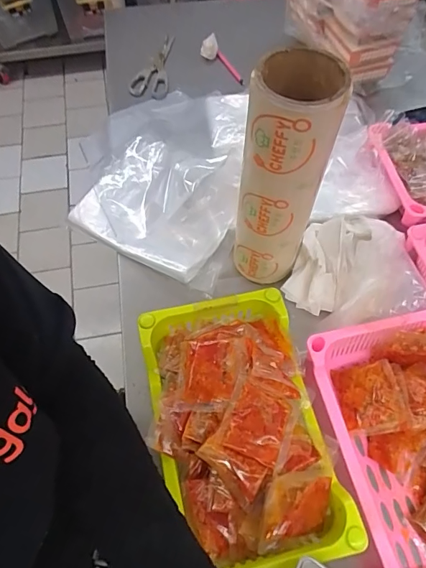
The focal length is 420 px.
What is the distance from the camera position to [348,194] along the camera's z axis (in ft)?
2.18

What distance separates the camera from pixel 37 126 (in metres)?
1.84

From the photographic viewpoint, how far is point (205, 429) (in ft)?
1.59

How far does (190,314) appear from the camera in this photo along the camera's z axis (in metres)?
0.54

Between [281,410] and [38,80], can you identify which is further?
[38,80]

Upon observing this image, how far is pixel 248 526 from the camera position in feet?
1.47

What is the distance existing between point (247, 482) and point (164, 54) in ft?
2.70

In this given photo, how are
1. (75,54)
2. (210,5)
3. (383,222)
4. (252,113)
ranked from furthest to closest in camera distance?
(75,54)
(210,5)
(383,222)
(252,113)

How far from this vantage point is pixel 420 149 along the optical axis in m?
0.69

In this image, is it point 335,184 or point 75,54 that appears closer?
point 335,184

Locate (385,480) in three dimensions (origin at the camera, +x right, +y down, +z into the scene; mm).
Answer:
(204, 232, 501)

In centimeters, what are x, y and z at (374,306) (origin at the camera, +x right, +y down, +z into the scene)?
(20.7, 2.8, 54.2)

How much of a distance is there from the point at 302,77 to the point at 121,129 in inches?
16.72

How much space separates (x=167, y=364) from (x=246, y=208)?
0.713 ft

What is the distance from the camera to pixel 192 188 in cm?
65.0

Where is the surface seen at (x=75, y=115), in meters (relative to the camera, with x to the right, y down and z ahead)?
(-0.614, -0.752, 1.874)

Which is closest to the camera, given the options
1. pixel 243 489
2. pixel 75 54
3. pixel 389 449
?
pixel 243 489

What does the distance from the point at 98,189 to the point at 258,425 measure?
450 mm

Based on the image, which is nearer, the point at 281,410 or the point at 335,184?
the point at 281,410

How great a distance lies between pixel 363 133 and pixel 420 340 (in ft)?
1.16

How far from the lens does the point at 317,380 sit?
525 millimetres

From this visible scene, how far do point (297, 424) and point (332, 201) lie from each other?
356mm

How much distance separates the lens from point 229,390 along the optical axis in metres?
0.50
